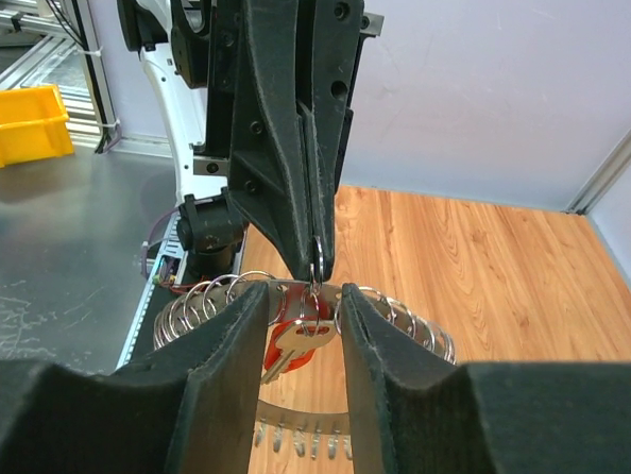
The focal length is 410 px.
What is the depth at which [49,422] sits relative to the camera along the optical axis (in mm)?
35

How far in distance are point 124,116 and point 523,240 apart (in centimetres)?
81.0

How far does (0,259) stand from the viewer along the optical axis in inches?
23.54

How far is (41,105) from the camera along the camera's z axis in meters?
0.780

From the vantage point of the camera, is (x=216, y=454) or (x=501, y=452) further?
(x=216, y=454)

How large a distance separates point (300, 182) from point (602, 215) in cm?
94.8

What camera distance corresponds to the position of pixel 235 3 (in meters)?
0.172

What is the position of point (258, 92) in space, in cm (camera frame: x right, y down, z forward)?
(-2.3, -5.8, 16.6)

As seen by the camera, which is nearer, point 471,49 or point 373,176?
point 471,49

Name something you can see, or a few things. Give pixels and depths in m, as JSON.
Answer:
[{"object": "red-tagged key", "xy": [294, 342], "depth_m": 0.162}]

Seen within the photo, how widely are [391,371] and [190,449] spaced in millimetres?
35

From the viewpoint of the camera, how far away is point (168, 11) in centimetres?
38.9

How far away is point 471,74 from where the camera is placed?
0.727 m

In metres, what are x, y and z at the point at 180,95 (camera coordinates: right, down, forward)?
(-0.165, -0.173, 0.506)

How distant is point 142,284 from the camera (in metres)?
0.606

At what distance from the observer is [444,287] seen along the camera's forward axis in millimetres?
689

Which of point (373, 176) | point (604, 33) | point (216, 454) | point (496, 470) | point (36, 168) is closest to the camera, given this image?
point (496, 470)

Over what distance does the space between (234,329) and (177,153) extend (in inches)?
17.98
